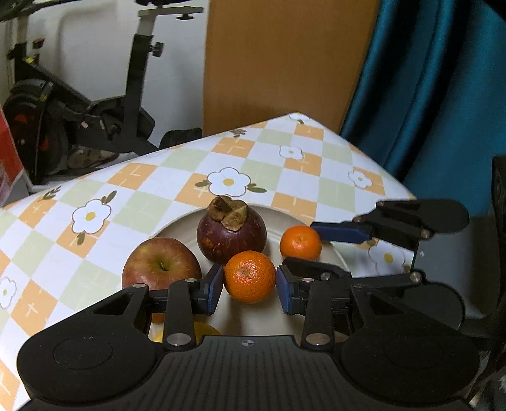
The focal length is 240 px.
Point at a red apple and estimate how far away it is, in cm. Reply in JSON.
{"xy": [160, 264], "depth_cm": 15.0}
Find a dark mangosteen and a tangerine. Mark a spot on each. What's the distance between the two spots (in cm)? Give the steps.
Dark mangosteen: pixel (230, 234), depth ≈ 18.0 cm
Tangerine: pixel (250, 277), depth ≈ 14.0 cm
Gap across the image ≈ 2.7 cm
Depth gap = 18.0 - 14.0 = 4.0 cm
Straight-line distance = sqrt(gap across the image^2 + depth gap^2) = sqrt(2.7^2 + 4.0^2) = 4.8 cm
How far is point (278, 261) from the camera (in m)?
0.217
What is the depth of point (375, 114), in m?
0.444
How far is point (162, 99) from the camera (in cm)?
94.0
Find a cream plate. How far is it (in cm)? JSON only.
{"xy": [271, 210], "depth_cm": 23.2}
